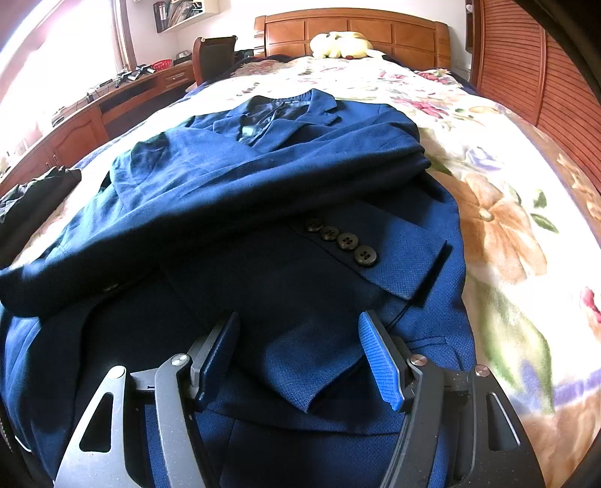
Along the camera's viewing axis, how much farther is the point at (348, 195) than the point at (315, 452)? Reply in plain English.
7.5 centimeters more distance.
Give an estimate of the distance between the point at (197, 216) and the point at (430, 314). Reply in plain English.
roughly 13.8 centimeters
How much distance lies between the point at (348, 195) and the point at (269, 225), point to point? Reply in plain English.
About 5.6 centimeters apart.
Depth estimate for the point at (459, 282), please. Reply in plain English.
Around 11.1 centimeters.
